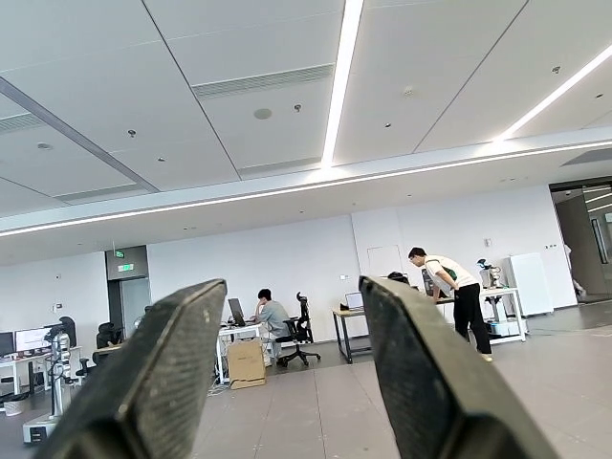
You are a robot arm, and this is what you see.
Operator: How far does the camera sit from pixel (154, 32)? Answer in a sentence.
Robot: That's 155.2cm.
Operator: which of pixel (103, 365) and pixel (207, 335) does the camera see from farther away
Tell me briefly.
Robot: Pixel (207, 335), I'd say.
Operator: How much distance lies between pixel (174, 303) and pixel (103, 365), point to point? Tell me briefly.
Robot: Best guess: 1.9cm.
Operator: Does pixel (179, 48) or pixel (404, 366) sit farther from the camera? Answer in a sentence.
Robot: Pixel (179, 48) is the farther one.
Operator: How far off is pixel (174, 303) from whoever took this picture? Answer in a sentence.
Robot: It's about 7.3cm away.
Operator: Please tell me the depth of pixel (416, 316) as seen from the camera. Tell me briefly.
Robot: 6.7cm from the camera.
